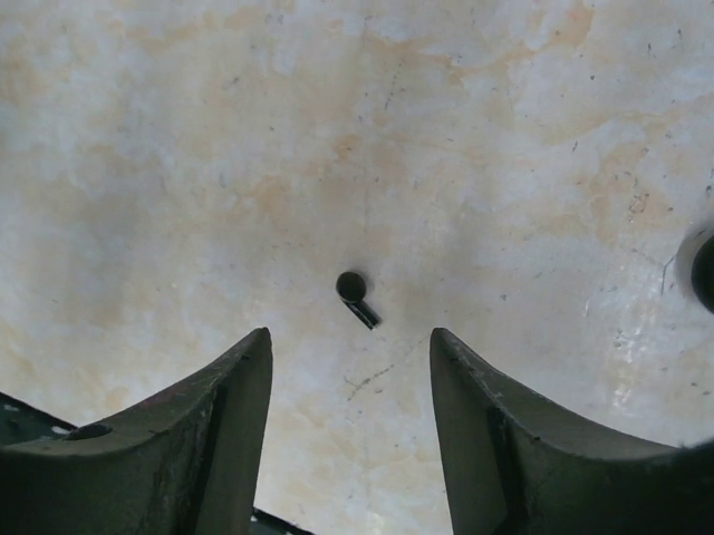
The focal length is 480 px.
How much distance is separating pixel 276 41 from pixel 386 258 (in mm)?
124

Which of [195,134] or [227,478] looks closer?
[227,478]

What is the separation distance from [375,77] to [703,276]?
164 mm

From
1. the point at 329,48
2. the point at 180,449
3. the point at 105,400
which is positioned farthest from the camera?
the point at 105,400

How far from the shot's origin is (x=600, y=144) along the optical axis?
0.20 m

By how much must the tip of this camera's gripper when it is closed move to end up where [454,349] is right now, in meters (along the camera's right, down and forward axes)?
(0.026, -0.001, -0.030)

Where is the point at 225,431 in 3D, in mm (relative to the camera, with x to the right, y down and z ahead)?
(-25, 32, 93)

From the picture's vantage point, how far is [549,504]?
0.185ft

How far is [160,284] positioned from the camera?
283 mm

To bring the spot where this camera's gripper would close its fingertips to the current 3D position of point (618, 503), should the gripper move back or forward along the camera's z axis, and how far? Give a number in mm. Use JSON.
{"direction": "back", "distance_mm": 102}

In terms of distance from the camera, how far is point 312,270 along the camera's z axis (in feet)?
0.82

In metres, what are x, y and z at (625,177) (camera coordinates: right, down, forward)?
(0.114, -0.038, 0.201)

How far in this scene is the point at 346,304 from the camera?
242 millimetres

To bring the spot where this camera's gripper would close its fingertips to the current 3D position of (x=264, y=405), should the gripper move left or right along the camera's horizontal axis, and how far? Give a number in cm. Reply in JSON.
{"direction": "left", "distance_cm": 2.3}

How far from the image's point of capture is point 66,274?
305 mm

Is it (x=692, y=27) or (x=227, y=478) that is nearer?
(x=227, y=478)

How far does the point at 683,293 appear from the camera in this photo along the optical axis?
0.651 ft

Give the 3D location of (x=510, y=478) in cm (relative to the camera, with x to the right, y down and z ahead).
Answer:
(2.2, 3.1, 7.0)

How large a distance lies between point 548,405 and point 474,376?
0.02 m

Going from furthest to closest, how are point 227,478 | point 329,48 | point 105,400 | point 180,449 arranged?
1. point 105,400
2. point 329,48
3. point 227,478
4. point 180,449

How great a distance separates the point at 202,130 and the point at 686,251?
241 mm

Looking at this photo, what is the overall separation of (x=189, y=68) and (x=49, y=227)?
0.458 feet

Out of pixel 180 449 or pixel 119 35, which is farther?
pixel 119 35

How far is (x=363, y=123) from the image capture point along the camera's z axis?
0.771 ft

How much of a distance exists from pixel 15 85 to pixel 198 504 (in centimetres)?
33.2

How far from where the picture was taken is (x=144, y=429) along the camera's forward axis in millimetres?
73

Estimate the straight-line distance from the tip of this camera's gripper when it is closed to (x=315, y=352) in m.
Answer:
0.11
